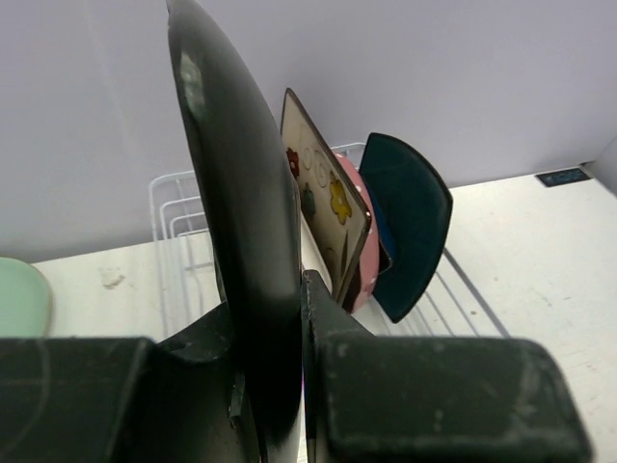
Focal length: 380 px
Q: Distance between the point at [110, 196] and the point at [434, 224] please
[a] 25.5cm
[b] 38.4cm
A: b
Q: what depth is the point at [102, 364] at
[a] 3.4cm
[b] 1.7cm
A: a
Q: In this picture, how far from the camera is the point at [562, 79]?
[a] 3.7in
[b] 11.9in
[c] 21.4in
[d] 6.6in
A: c
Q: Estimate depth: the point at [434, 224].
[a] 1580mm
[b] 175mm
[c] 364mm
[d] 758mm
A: c
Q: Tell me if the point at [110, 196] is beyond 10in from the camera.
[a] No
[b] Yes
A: b
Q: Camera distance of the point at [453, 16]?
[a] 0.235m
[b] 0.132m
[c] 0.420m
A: c
